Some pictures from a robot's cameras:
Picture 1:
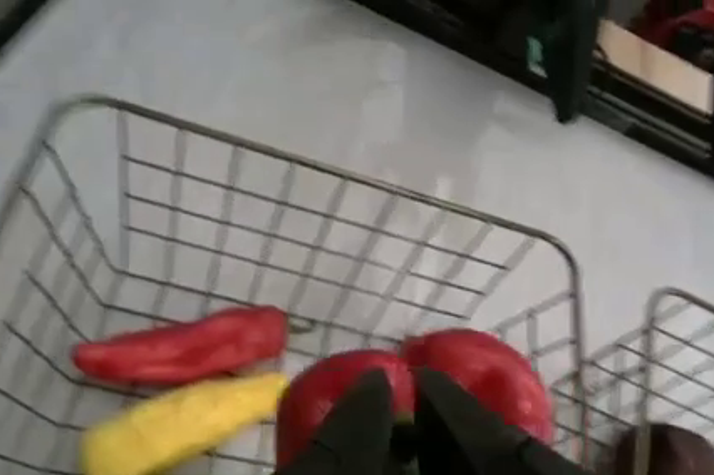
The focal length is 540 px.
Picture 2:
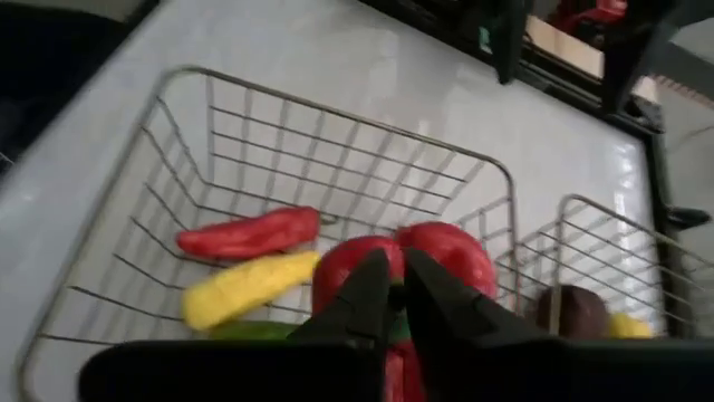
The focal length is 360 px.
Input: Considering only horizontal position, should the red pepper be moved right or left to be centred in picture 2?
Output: Right
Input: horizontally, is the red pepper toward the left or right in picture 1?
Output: Left
